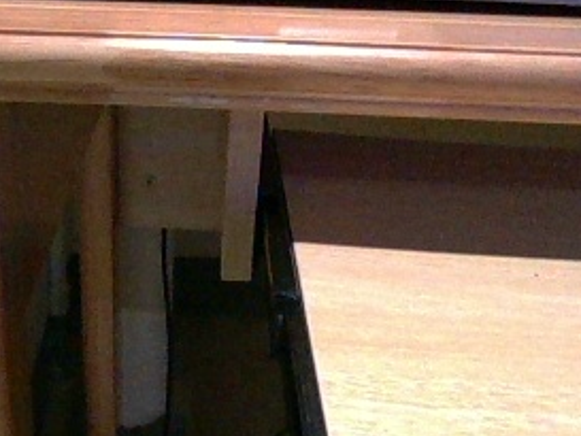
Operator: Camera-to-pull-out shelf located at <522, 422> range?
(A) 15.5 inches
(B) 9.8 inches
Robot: B
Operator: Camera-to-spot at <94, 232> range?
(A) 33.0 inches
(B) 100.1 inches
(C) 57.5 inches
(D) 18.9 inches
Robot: A
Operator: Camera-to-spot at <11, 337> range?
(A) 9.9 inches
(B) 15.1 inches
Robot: B
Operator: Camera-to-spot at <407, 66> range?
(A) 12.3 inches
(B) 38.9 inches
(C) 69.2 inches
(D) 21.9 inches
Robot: A
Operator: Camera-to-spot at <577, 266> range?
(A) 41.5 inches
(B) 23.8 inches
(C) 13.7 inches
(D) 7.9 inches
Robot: C
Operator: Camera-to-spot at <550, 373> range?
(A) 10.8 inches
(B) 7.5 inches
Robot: A
